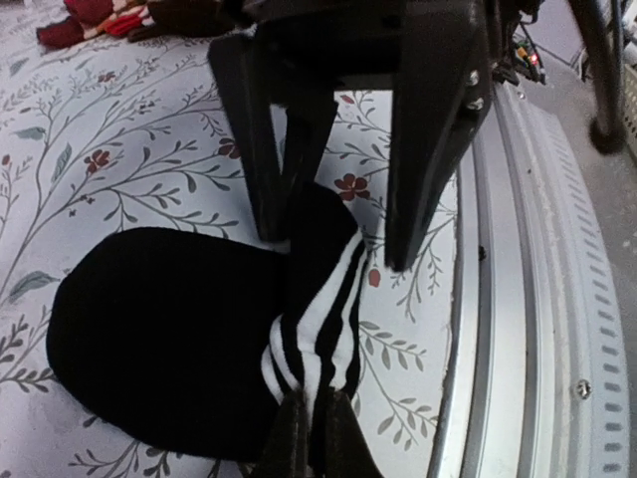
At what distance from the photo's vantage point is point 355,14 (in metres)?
0.085

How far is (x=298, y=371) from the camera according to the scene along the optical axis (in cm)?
9.1

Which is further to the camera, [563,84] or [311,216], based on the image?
[563,84]

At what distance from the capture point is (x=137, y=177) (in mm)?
145

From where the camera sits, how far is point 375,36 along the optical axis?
3.74 inches

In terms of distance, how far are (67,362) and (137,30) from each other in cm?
24.9

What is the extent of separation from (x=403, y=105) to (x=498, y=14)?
0.052 m

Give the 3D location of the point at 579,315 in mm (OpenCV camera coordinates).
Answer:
(145, 44, 144)

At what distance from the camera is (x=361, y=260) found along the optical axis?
0.120 meters

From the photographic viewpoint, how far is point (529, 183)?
0.653ft

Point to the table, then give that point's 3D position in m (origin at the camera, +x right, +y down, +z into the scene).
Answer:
(119, 150), at (-0.101, -0.043, 0.152)

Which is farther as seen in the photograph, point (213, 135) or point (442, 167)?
point (213, 135)

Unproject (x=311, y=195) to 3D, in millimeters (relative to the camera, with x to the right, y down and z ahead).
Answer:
(-2, -15, 131)

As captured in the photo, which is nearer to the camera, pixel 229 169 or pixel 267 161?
pixel 267 161

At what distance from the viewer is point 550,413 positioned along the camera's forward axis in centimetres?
11.2

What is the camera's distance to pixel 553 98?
1.040 ft

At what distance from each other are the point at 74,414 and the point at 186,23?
0.844 feet

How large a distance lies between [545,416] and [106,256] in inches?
7.69
